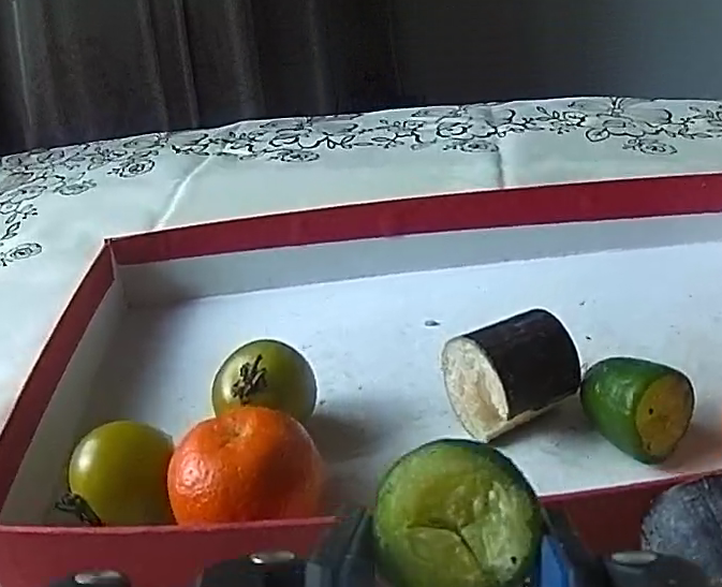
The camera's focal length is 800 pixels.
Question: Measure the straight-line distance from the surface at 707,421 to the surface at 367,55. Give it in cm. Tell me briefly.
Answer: Close to 115.8 centimetres.

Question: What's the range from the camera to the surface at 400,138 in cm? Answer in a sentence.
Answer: It's about 55.0 centimetres away.

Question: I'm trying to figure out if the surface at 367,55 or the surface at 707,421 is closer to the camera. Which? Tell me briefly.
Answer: the surface at 707,421

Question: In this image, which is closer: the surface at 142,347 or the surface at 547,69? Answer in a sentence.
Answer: That would be the surface at 142,347.

